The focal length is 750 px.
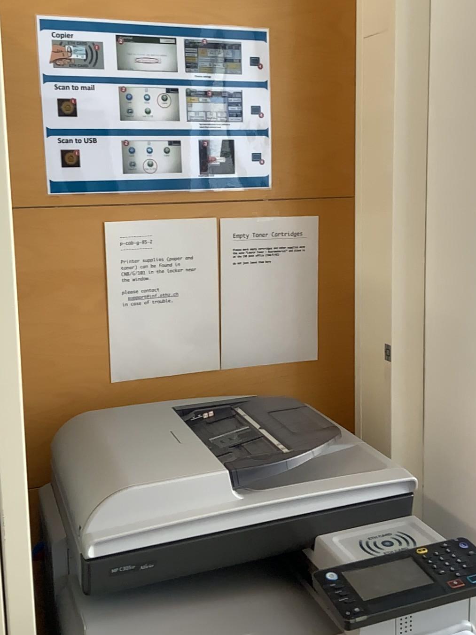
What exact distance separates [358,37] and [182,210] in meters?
0.44

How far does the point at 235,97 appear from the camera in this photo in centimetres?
138

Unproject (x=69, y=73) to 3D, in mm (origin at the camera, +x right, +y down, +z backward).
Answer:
(-288, -418, -1267)

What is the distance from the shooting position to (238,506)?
1022 mm

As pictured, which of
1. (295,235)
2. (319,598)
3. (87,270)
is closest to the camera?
(319,598)

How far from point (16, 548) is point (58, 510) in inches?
11.2

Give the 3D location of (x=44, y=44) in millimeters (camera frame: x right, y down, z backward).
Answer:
(-325, -457, -1241)

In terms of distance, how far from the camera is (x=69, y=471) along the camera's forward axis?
1090 mm

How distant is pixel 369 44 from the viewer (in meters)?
1.26

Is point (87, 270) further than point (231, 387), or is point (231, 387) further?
point (231, 387)

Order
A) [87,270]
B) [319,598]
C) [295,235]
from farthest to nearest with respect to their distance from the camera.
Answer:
[295,235], [87,270], [319,598]

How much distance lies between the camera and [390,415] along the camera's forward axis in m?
1.38

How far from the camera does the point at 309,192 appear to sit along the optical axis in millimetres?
1477

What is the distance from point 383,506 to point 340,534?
8cm

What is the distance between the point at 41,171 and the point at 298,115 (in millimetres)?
502

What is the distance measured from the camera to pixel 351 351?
1446 mm

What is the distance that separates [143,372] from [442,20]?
0.82 meters

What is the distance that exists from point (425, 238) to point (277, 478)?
0.50 m

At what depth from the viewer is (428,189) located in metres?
1.28

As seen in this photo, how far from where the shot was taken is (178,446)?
3.57 ft

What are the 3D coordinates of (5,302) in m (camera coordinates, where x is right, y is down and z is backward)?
(-0.25, -0.02, -0.81)
